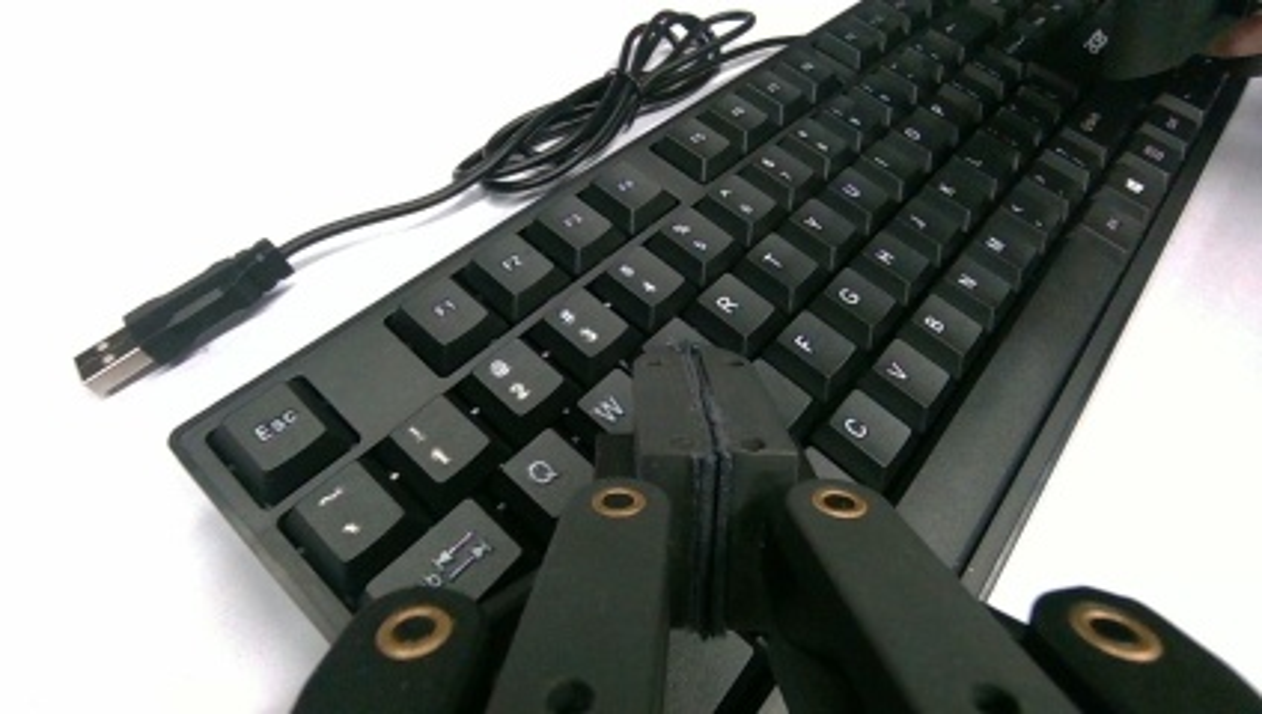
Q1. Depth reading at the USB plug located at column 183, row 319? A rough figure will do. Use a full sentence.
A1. The USB plug located at column 183, row 319 appears at a camera distance of 14cm.

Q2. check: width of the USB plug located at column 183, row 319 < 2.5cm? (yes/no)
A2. Yes.

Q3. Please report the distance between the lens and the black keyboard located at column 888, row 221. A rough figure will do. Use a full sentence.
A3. The black keyboard located at column 888, row 221 sits 18cm from the camera.

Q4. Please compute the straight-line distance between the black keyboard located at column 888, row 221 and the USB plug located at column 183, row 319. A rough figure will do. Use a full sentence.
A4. Going straight from the black keyboard located at column 888, row 221 to the USB plug located at column 183, row 319 covers 17cm.

